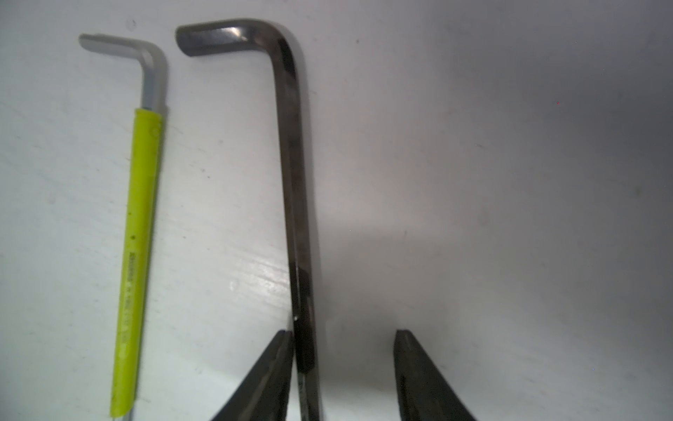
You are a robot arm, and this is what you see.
Input: How far should the fingers shift up or down, in the wrist frame, to be in line with the black hex key at column 291, row 145, in centimetres?
Output: 6.9 cm up
Input: What left/right and up/down correction puts the green-sleeved hex key at column 140, row 237 dead ahead of the jaws, in centimetres?
Output: 7.8 cm left / 3.7 cm up
Input: In the approach direction, what's the distance between the fingertips and the black hex key at column 291, row 145, in centimetres?
Output: about 2.6 cm
Input: How far laterally do the gripper fingers have to travel to be aligned with the black hex key at column 291, row 145, in centimetres?
Output: 1.7 cm left
Input: remaining fingertip advance to the green-sleeved hex key at column 140, row 237, in centimetres?
Output: about 1.6 cm
